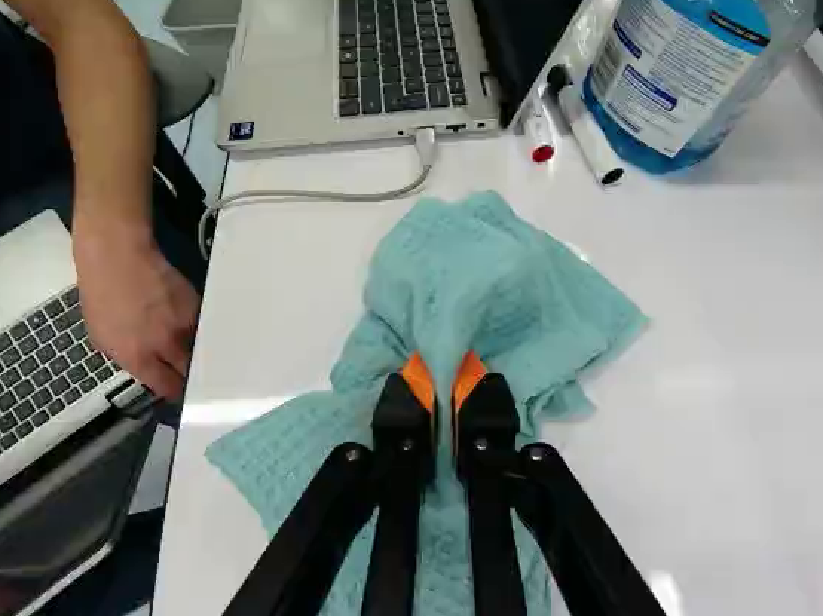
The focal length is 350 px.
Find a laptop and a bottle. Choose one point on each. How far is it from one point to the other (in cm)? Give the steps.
Laptop: at (372, 36), depth: about 31.5 cm
Bottle: at (718, 8), depth: about 17.9 cm
Difference in the image plane: about 22.3 cm
Depth difference = 31.5 - 17.9 = 13.6 cm
Straight-line distance = sqrt(difference in the image plane^2 + depth difference^2) = sqrt(22.3^2 + 13.6^2) = 26.1 cm
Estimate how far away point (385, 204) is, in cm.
26.0
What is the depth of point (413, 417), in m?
0.121
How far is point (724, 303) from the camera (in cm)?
22.9
